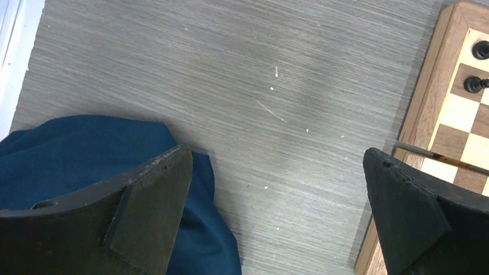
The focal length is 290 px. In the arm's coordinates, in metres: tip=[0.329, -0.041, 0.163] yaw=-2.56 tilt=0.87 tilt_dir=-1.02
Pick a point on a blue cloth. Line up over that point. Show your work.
Blue cloth: at (63, 156)
Spot straight below the gripper: (274, 135)
Error right in the picture: about -0.170 m
Error up in the picture: about -0.013 m
Picture right, in the arm's axes = (cos(yaw), sin(yaw)) = (cos(-2.56), sin(-2.56)) = (-0.836, -0.549)
Picture up, in the arm's axes = (-sin(yaw), cos(yaw)) = (0.549, -0.836)
Move = error right * picture right + error up * picture up = -0.170 * (-0.836, -0.549) + (-0.013) * (0.549, -0.836) = (0.135, 0.104) m
Goal = tip + move = (0.329, -0.041) + (0.135, 0.104) = (0.464, 0.063) m
Length of the move = sqrt(0.135^2 + 0.104^2) = 0.170 m
Already lined up (within 0.02 m)? 0.170 >= 0.02, so no
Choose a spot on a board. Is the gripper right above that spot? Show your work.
Board: at (479, 128)
Spot straight below the gripper: (274, 135)
Error right in the picture: about 0.192 m
Error up in the picture: about 0.008 m
Picture right, in the arm's axes = (cos(yaw), sin(yaw)) = (cos(-2.56), sin(-2.56)) = (-0.836, -0.549)
Picture up, in the arm's axes = (-sin(yaw), cos(yaw)) = (0.549, -0.836)
Move = error right * picture right + error up * picture up = 0.192 * (-0.836, -0.549) + 0.008 * (0.549, -0.836) = (-0.156, -0.112) m
Goal = tip + move = (0.329, -0.041) + (-0.156, -0.112) = (0.173, -0.153) m
Length of the move = sqrt((-0.156)^2 + (-0.112)^2) = 0.192 m
Lined up (within 0.02 m)? 0.192 >= 0.02, so no
